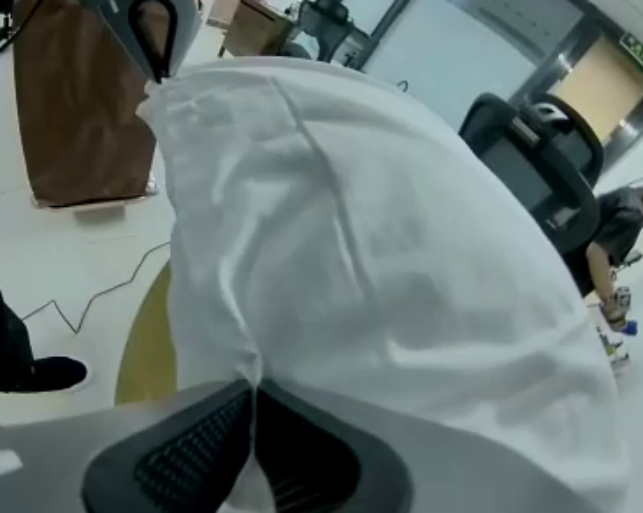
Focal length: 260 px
Looking through the camera, the spot at pixel (14, 243) is about 54.9 centimetres away.
The distance of the spot at pixel (14, 243) from the spot at pixel (357, 32) is about 383.1 centimetres.
The distance from the camera to the spot at pixel (257, 50) comes out to 205.4 centimetres.
From the viewpoint of this photo, the spot at pixel (153, 223) is 94.9 centimetres away.
In this photo, of the spot at pixel (285, 20) and the spot at pixel (357, 32), the one closer to the camera is the spot at pixel (285, 20).
Comparing the spot at pixel (137, 30) and the spot at pixel (67, 389), the more distant object is the spot at pixel (67, 389).
The distance from the spot at pixel (137, 30) to the spot at pixel (285, 20) is 241.8 centimetres.
